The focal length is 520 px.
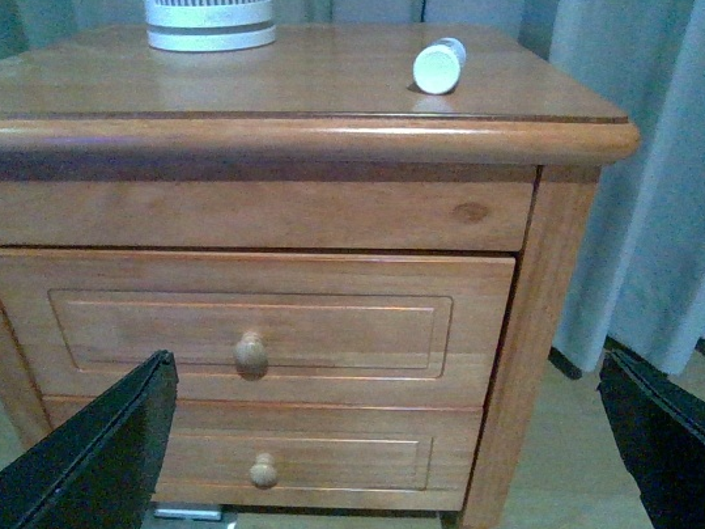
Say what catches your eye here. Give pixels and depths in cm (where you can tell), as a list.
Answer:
- orange-brown nightstand [318,76]
- small white medicine bottle [437,66]: 33.2 cm

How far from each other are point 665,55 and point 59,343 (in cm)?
69.4

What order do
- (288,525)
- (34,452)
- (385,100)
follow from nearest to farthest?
(34,452), (385,100), (288,525)

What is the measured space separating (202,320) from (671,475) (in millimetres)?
348

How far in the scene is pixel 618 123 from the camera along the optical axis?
306mm

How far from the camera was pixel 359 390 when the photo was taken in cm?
43.0

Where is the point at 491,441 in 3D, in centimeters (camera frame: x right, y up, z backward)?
(12.2, -15.6, -46.3)

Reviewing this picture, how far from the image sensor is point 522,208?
0.337 metres

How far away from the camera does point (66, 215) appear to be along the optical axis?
1.132 feet

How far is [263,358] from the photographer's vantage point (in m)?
0.407

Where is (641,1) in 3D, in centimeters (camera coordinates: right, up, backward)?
(33.6, 30.5, -60.0)

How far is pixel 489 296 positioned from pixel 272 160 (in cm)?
18.1

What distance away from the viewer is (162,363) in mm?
94

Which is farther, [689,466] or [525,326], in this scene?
[525,326]

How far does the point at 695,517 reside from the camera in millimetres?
80

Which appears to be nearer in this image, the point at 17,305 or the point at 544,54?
the point at 17,305

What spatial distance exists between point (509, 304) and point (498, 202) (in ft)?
0.292

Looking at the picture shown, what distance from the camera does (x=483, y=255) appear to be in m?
0.364
